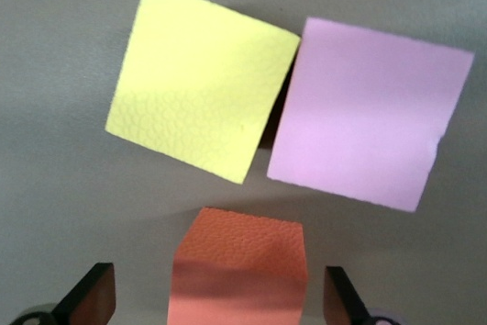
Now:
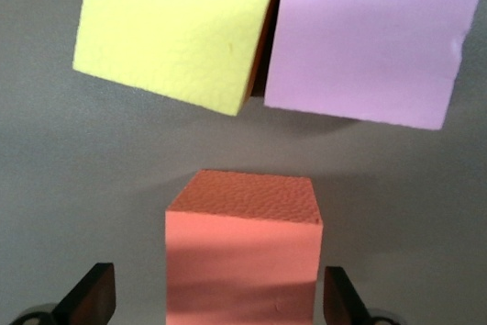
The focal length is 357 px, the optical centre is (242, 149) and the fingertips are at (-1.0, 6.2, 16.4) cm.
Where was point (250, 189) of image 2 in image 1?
[248, 234]
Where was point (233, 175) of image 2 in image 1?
[233, 216]
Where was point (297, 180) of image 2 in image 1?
[290, 226]
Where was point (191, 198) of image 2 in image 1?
[195, 242]
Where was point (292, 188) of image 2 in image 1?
[284, 235]
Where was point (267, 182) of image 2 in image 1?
[263, 226]
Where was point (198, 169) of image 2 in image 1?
[202, 206]
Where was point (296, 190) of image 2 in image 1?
[288, 238]
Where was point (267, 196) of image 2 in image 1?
[262, 242]
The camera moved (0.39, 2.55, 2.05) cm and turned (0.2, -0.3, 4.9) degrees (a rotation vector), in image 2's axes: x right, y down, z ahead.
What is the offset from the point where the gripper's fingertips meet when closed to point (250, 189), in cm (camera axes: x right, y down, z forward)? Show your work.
In image 1: (248, 234)
Lens distortion: small
Without the rotation = (248, 234) rotated by (-0.2, 0.3, -4.9) degrees = (257, 234)
Shift in y = 234 - 189 = 45 px
Pixels from centre = 234 - 149 = 85 px
Depth = (focal length * move down - pixels from centre * move ahead) / shift = (357 * 2.55 - 85 * 2.05) / 45 = (910.35 - 174.25) / 45 = 736.1 / 45 = 16.4 cm
Right of the camera = (x - centre x) * depth / focal length = (250 - 242) * 16.4 / 357 = 0.4 cm
Down from the camera = (y - centre y) * depth / focal length = (189 - 149) * 16.4 / 357 = 1.8 cm
From the fingertips = (right, down, depth) - fingertips = (0.4, 1.8, 16.4) - (-1.0, 6.2, 16.4) = (1.4, -4.4, 0.0) cm
Between the fingers? no
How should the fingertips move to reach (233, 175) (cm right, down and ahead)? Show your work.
In image 1: (233, 216)
Lens distortion: small
Without the rotation = (233, 216) rotated by (-0.2, 0.3, -4.9) degrees = (241, 218)
Shift in y = 218 - 175 = 43 px
Pixels from centre = 218 - 149 = 69 px
Depth = (focal length * move down - pixels from centre * move ahead) / shift = (357 * 2.55 - 69 * 2.05) / 43 = (910.35 - 141.45) / 43 = 768.9 / 43 = 17.9 cm
Right of the camera = (x - centre x) * depth / focal length = (233 - 242) * 17.9 / 357 = -0.5 cm
Down from the camera = (y - centre y) * depth / focal length = (175 - 149) * 17.9 / 357 = 1.3 cm
From the fingertips = (right, down, depth) - fingertips = (-0.5, 1.3, 17.9) - (-1.0, 6.2, 16.4) = (0.5, -4.9, 1.5) cm
Between the fingers? no
